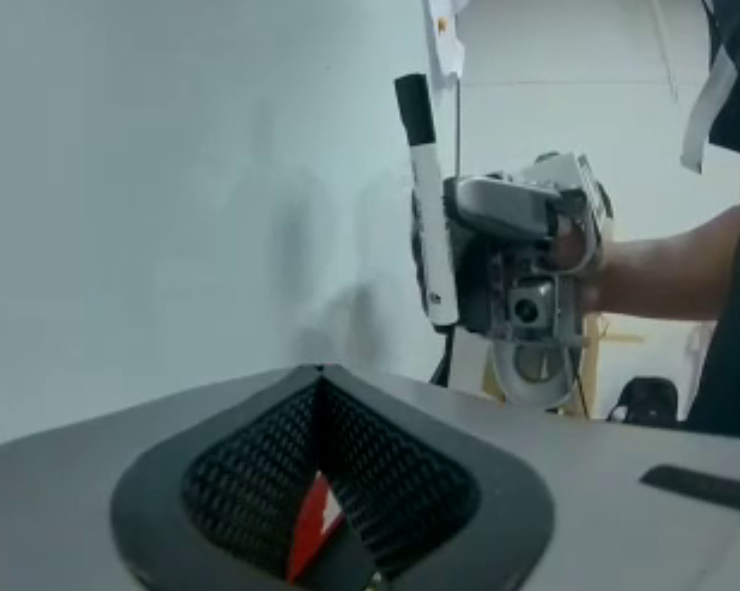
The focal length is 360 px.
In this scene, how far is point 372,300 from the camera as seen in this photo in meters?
0.320

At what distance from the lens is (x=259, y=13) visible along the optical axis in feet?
0.403

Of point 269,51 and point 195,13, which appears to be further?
point 269,51

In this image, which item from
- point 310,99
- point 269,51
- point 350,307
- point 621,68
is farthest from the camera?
point 621,68

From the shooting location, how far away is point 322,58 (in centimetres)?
18.0

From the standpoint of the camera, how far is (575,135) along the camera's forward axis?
188.3 centimetres

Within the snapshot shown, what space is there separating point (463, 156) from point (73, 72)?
229.3 cm

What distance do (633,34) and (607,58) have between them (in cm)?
26.8

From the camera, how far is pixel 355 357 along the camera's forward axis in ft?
0.981

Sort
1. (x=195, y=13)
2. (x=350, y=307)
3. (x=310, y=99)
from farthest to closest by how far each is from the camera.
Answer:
1. (x=350, y=307)
2. (x=310, y=99)
3. (x=195, y=13)

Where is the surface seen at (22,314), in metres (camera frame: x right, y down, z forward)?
(-0.084, 0.011, 0.068)

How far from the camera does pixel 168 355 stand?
0.390 ft

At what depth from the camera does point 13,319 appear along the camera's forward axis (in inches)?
2.60

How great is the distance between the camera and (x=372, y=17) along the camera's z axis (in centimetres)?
24.2

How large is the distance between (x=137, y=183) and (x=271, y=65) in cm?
9.2

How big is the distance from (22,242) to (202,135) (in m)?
0.072

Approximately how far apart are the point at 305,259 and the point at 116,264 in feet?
0.378

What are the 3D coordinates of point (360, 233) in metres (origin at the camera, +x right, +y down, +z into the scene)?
(-0.007, -0.046, 0.272)

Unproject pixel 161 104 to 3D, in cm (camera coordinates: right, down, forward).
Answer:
(-6.7, -5.9, 9.2)

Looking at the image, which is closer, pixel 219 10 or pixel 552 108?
pixel 219 10

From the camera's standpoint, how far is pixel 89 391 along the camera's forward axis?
0.299ft

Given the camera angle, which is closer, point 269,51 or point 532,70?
point 269,51

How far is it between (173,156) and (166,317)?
2.19 inches
